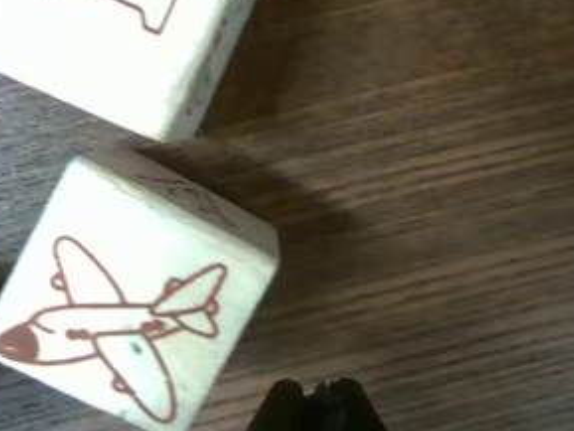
Q: Estimate how far from the lens the surface at x=197, y=253 is. [centimetres] Just the number.
A: 8.6
Q: Estimate how far from the lens the surface at x=132, y=171 is. [centimetres] Just the number.
A: 9.3
Q: Estimate how far from the lens the surface at x=414, y=181 is. [centimetres] Just the number.
A: 11.4
